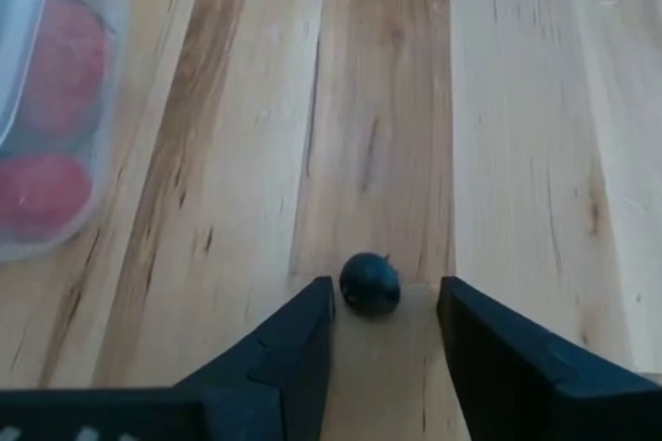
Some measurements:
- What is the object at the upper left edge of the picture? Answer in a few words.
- A clear plastic container
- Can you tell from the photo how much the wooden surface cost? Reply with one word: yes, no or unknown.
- Unknown
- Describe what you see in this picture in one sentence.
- A small dark round object sits on a wooden surface between two black gripper fingers, with part of a clear plastic container holding reddish items at the upper left.
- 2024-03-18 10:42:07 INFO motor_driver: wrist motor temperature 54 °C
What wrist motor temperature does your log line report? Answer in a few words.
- 54 °C
